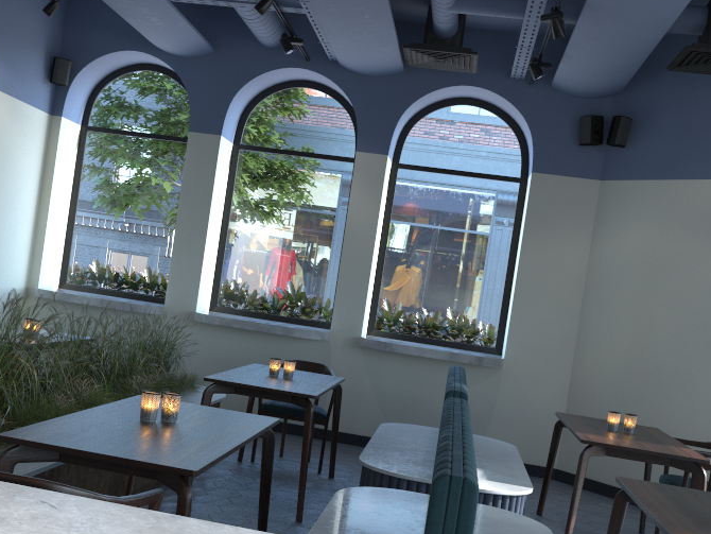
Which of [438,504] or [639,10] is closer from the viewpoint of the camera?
[438,504]

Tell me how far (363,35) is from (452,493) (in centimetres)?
549

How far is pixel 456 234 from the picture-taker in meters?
9.11

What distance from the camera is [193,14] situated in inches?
353

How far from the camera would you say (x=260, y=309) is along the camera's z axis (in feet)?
30.4

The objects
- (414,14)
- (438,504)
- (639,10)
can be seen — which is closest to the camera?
(438,504)

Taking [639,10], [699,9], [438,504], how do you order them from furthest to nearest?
[699,9] > [639,10] > [438,504]

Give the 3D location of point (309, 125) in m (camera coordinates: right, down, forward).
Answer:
(-0.46, -1.39, 9.31)

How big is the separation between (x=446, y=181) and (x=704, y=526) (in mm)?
6033

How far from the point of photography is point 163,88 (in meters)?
9.48

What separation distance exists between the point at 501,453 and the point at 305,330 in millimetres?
2567

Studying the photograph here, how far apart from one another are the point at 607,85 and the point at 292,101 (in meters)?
3.01

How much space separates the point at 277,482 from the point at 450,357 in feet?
7.70

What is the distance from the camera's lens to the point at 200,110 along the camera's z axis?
8915mm

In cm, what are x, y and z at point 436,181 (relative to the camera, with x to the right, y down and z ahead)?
(77, -82, 915)

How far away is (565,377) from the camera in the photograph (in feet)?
27.7

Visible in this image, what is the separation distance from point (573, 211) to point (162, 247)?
3984 mm

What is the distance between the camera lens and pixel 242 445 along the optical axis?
3619 millimetres

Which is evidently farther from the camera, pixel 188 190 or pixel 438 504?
pixel 188 190

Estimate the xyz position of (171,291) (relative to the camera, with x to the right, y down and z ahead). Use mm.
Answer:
(-1754, 231, 8872)

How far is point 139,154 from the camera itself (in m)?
9.48

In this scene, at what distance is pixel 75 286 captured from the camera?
9473 mm

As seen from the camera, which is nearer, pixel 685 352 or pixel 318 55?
pixel 685 352
